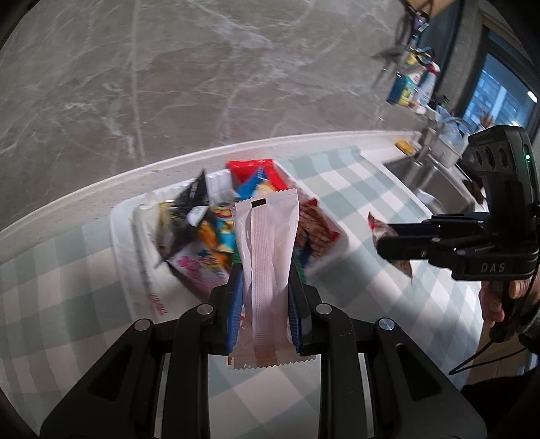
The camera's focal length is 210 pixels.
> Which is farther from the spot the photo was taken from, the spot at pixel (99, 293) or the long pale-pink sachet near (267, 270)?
spot at pixel (99, 293)
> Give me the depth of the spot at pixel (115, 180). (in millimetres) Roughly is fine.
221
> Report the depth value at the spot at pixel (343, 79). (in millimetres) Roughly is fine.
322
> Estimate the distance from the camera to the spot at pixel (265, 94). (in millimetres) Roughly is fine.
271
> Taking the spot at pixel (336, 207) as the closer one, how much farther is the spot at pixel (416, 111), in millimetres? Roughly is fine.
297
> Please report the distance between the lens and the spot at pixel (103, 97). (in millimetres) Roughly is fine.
145
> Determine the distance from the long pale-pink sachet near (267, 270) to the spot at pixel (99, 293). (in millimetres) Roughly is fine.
213
